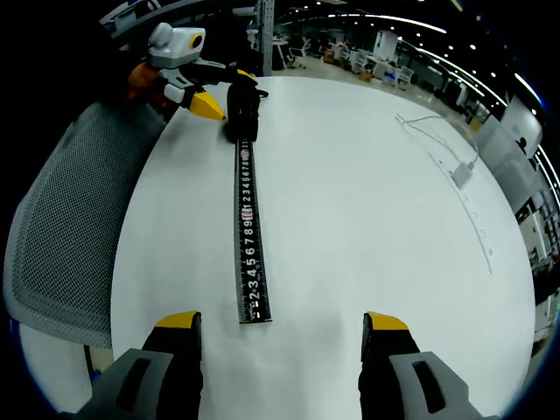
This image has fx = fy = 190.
Question: Next: the spot at (132,232) or the spot at (318,157), which is closer to the camera?
Answer: The spot at (132,232)

Question: Please report how much more distance separates the camera from the spot at (397,143) than from the spot at (139,244). Answer in cm.
Answer: 11.0 cm

Question: Estimate how far from the lens the spot at (273,371) is. Answer in cm.
Answer: 11.8 cm

Question: What distance separates the spot at (232,314) from the camera in cm?
Answer: 14.1 cm

Question: What depth does the camera see the spot at (409,294) at in cm?
Answer: 15.1 cm

Question: how far between the spot at (273,371) and the spot at (318,157)
Answer in cm.
Answer: 25.1 cm

Question: I'm wondering how far the spot at (409,294) is from the spot at (232,314). Answer in cm.
Answer: 17.7 cm

